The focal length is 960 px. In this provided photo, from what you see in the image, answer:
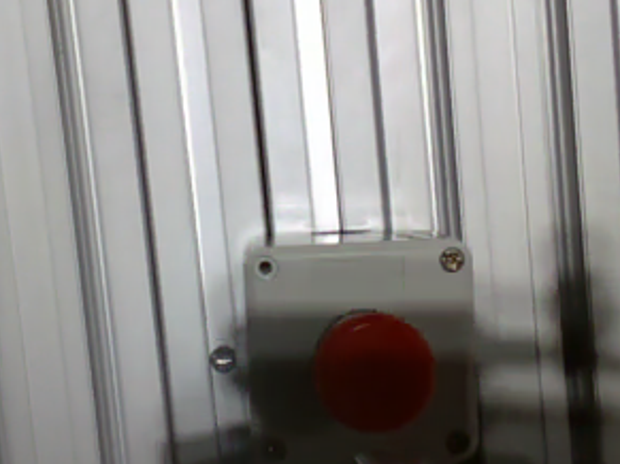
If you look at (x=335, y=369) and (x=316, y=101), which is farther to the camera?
(x=316, y=101)

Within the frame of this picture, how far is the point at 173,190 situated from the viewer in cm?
36.1

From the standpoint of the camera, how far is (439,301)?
0.303 metres

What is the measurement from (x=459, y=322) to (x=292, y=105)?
0.360ft

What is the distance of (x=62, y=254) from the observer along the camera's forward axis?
0.359 m

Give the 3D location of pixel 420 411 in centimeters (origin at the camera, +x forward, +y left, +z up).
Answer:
(28.1, -3.2, -5.2)

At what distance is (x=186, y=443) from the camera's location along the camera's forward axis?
36.7 centimetres

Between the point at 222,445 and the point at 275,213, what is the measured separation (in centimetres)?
9.2

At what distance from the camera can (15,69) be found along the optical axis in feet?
1.160

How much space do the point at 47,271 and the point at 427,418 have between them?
0.502 ft

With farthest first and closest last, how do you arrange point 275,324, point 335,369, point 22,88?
1. point 22,88
2. point 275,324
3. point 335,369

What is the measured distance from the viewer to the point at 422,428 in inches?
11.94

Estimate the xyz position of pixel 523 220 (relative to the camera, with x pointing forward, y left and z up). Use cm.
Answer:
(37.3, -8.0, 0.4)

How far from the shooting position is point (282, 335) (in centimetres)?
30.0

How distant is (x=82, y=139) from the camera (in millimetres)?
357

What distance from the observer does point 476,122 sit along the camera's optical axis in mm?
369

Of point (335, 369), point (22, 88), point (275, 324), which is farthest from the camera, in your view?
point (22, 88)

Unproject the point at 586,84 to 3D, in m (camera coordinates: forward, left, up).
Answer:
(0.372, -0.103, 0.055)

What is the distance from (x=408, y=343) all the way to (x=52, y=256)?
0.493 ft

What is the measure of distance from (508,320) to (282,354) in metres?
0.112

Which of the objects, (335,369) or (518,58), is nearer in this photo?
(335,369)

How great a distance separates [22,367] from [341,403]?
144mm
